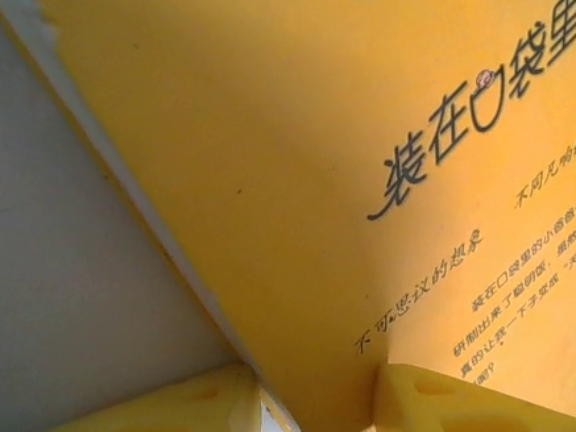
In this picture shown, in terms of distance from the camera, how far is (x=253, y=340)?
0.07 metres

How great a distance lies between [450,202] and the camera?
0.08 meters

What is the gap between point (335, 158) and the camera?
0.217 feet

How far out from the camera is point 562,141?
9.3 cm

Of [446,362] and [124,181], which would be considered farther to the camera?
[446,362]

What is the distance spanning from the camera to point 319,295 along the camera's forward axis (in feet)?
0.24

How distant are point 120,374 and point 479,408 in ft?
0.17

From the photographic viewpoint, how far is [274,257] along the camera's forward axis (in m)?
0.07

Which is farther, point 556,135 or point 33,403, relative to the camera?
point 556,135

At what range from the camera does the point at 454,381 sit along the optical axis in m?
0.08

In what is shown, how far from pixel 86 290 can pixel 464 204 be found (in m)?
0.06

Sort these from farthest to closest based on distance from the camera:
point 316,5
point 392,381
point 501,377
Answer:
point 501,377 > point 392,381 > point 316,5

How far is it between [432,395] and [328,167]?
3.8 centimetres

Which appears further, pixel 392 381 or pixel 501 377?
pixel 501 377

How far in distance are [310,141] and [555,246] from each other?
0.225 feet

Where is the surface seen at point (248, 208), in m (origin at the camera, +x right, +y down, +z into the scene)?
(-0.005, -0.001, 0.062)

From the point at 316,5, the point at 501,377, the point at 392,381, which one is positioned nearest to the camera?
the point at 316,5

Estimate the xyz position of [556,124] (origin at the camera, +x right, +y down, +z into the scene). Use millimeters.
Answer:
(48, -16, 89)

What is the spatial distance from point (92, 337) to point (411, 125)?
5.2cm

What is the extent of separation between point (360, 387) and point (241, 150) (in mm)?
47

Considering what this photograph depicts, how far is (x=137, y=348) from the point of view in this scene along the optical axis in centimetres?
7.5

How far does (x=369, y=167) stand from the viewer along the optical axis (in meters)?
0.07

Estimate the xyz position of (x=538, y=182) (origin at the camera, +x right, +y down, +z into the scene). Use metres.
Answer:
(0.046, -0.006, 0.093)
